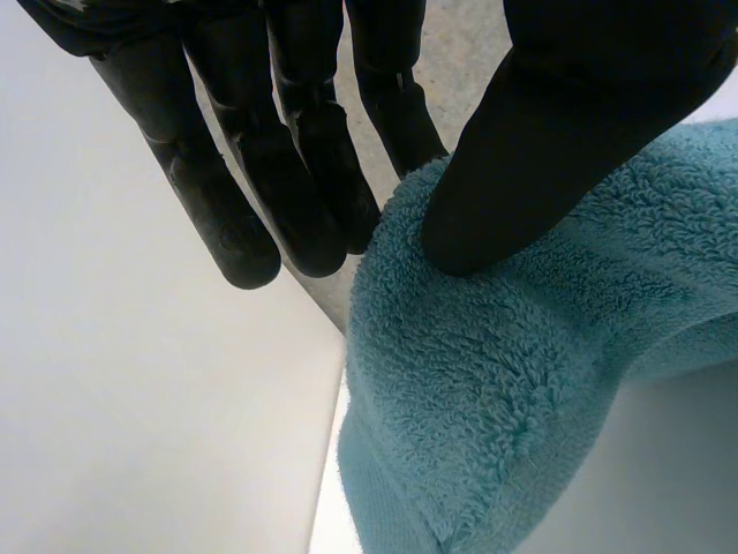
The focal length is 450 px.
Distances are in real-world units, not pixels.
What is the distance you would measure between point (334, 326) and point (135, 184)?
308mm

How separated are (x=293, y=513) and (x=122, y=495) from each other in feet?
0.426

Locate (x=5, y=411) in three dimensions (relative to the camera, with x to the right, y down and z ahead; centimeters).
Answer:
(-18.2, 6.5, 22.4)

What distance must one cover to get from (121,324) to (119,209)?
0.124 m

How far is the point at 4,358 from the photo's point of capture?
0.237 metres

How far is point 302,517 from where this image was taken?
1.109ft

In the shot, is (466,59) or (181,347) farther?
(466,59)

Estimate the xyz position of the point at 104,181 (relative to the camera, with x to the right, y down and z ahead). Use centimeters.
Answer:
(-23.1, -8.6, 39.1)

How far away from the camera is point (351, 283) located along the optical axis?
2.084ft

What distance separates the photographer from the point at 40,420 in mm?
235

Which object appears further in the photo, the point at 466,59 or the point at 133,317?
the point at 466,59

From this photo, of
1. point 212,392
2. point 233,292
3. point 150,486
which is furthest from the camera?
point 233,292

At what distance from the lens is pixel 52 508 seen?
217mm

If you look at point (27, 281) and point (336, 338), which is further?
point (336, 338)

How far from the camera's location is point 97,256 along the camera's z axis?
0.331m

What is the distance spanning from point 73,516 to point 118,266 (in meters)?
0.182

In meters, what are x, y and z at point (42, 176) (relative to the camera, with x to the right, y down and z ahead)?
(-0.245, -0.078, 0.335)

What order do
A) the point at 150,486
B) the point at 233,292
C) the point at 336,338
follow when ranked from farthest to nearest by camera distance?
1. the point at 336,338
2. the point at 233,292
3. the point at 150,486

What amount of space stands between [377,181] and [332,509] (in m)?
0.397

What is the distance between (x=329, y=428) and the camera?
44.6cm

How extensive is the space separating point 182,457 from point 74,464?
6.6 cm

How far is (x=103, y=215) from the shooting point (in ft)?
1.195

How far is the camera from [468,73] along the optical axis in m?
0.546
